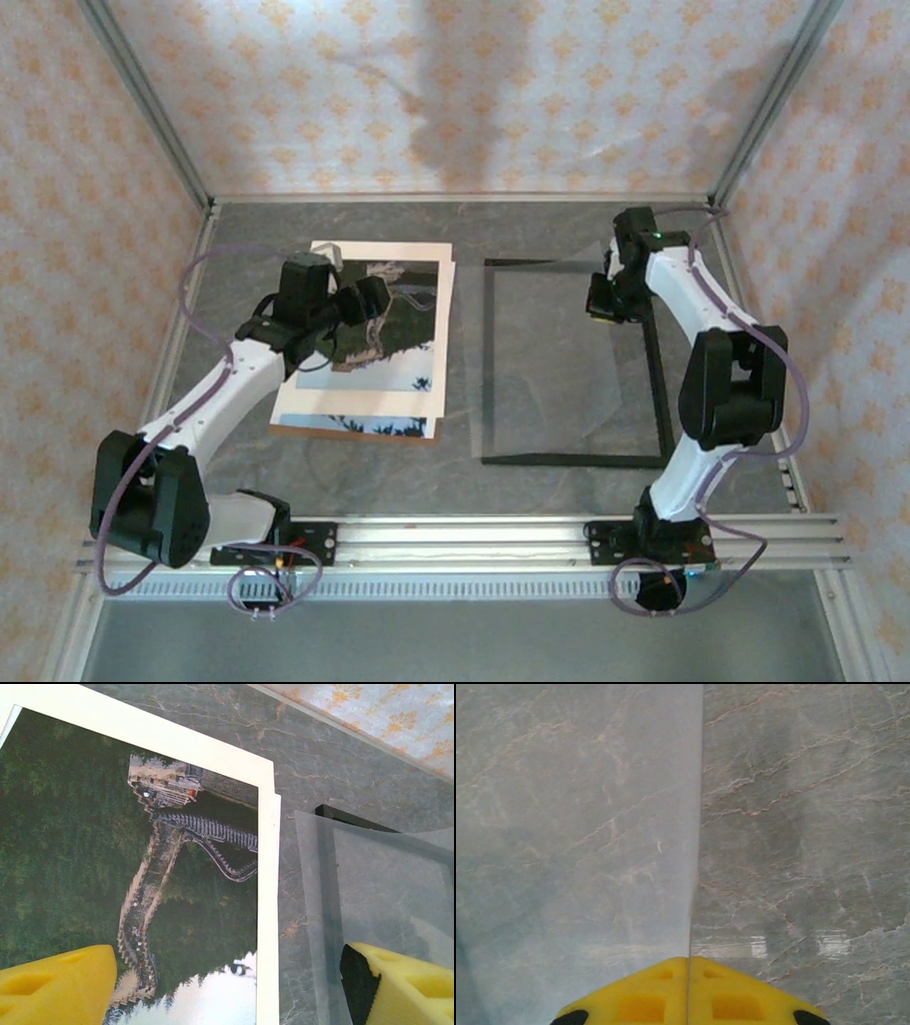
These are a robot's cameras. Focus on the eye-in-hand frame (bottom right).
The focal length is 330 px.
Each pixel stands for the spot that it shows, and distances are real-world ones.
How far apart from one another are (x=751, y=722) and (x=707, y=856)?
0.069 meters

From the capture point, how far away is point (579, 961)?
0.705ft

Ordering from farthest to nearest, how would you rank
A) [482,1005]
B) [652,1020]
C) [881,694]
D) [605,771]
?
1. [482,1005]
2. [605,771]
3. [881,694]
4. [652,1020]

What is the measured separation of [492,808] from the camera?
195mm

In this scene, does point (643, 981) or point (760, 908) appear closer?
point (643, 981)

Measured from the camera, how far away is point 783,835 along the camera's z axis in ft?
0.540

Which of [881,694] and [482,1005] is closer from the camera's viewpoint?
[881,694]

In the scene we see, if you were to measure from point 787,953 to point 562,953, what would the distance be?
13.9 centimetres

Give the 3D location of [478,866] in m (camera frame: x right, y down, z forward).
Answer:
(-0.127, 0.007, 0.209)

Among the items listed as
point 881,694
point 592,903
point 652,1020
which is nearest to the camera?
point 652,1020

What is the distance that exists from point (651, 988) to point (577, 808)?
0.437 feet

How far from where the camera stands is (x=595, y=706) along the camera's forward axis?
16.5 centimetres

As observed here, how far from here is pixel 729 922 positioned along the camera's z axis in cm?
18.5

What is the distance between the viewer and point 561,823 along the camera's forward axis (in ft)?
0.618

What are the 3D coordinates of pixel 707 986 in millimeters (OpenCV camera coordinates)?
(6, 29, 73)

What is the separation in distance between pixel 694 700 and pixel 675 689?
0.035 feet

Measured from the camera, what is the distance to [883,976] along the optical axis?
0.176m

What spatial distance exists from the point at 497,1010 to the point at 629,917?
0.135 m

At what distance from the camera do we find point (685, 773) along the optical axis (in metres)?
0.166

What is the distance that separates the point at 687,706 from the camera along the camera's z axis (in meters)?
0.156

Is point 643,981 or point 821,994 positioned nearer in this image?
point 643,981

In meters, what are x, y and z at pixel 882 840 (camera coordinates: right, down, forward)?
(0.095, -0.006, 0.156)
